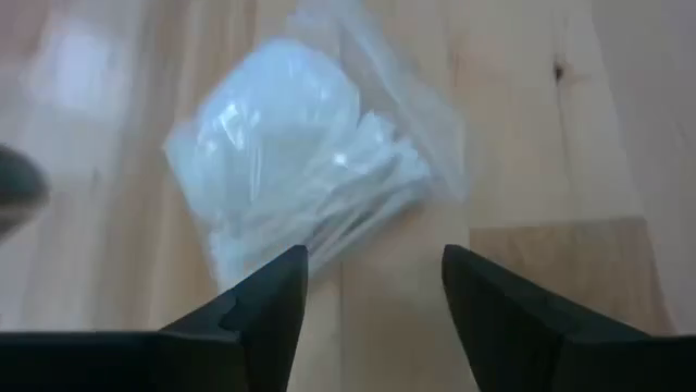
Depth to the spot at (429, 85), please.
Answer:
13.2 centimeters
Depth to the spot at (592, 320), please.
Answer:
6.2 centimeters
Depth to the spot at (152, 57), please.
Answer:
19.5 centimeters
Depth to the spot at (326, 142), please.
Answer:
13.6 centimeters
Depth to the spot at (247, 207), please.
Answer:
14.2 centimeters
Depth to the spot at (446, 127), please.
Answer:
12.5 centimeters
